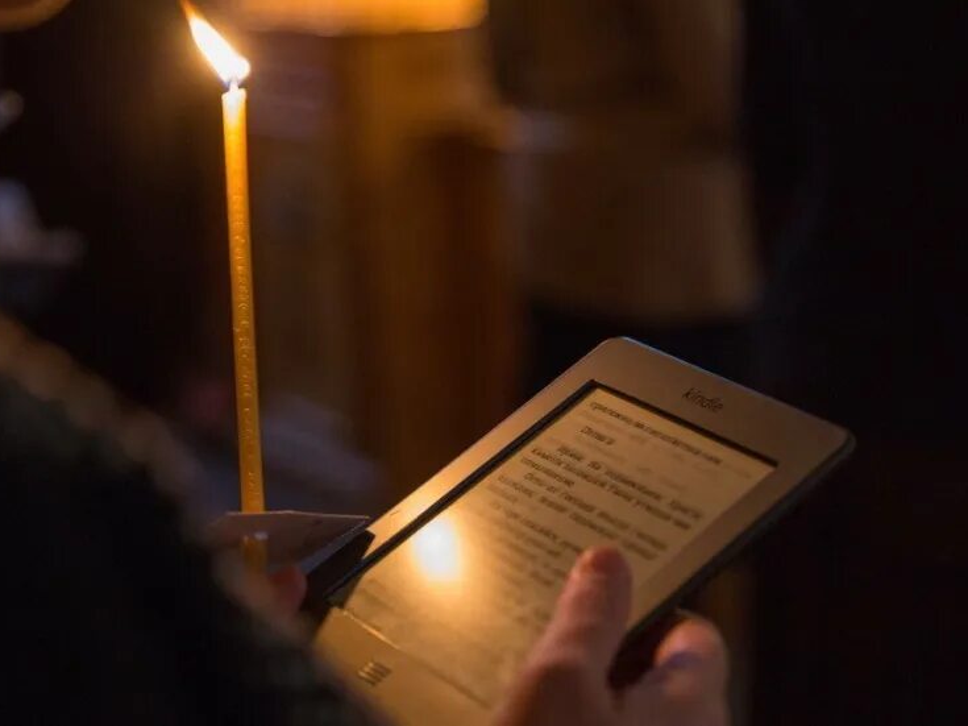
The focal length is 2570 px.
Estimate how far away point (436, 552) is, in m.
0.88
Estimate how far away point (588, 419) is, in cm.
89.0
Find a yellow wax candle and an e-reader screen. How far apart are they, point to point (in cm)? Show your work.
Yellow wax candle: pixel (241, 299), depth: about 82.6 cm
E-reader screen: pixel (544, 531), depth: about 85.8 cm
Gap in the image plane: about 12.5 cm
Depth gap = 85.8 - 82.6 = 3.2 cm
Distance = sqrt(gap in the image plane^2 + depth gap^2) = sqrt(12.5^2 + 3.2^2) = 12.9 cm
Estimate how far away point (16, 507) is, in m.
0.62
